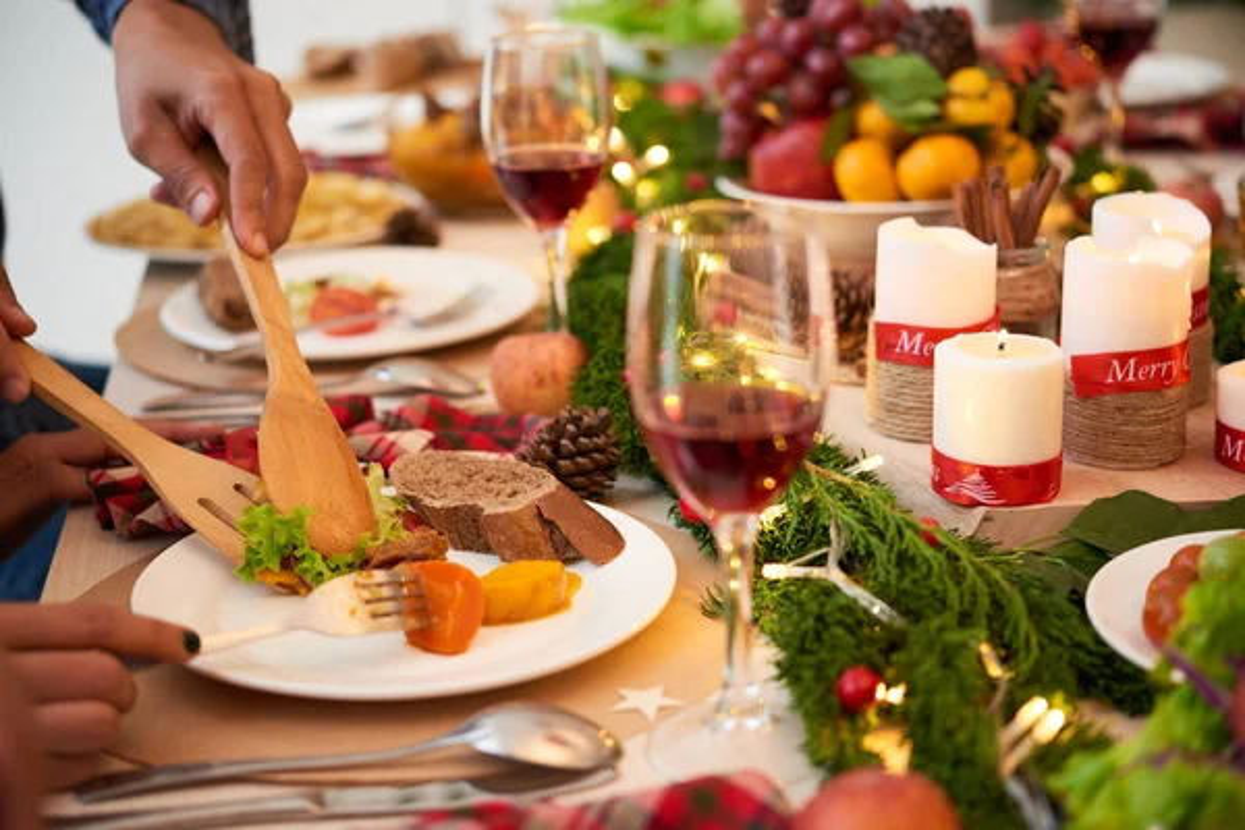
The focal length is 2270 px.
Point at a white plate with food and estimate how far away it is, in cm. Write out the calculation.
Pixel: (389, 652)
Endpoints: (135, 611), (671, 582)
Apparent size = sqrt((671 - 135)^2 + (611 - 582)^2) = 537 px
Actual size ≈ 23.6 cm
Distance from the camera = focal length * actual size / apparent size = 2270 * 23.6 / 537 = 99.8 cm
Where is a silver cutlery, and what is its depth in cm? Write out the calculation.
Pixel: (478, 733)
Endpoints: (75, 791), (606, 733)
Apparent size = sqrt((606 - 75)^2 + (791 - 733)^2) = 534 px
Actual size ≈ 21.2 cm
Distance from the camera = focal length * actual size / apparent size = 2270 * 21.2 / 534 = 90.1 cm
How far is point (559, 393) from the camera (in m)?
1.329
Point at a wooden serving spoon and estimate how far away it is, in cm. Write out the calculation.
Pixel: (295, 411)
Endpoints: (208, 146), (345, 552)
Apparent size = sqrt((345 - 208)^2 + (552 - 146)^2) = 428 px
Actual size ≈ 20.7 cm
Distance from the camera = focal length * actual size / apparent size = 2270 * 20.7 / 428 = 109.8 cm
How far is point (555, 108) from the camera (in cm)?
140.2
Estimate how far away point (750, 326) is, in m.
0.895
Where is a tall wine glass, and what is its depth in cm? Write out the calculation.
Pixel: (727, 422)
Endpoints: (727, 202), (727, 766)
Apparent size = 766 - 202 = 564 px
Actual size ≈ 22.1 cm
Distance from the camera = focal length * actual size / apparent size = 2270 * 22.1 / 564 = 88.9 cm
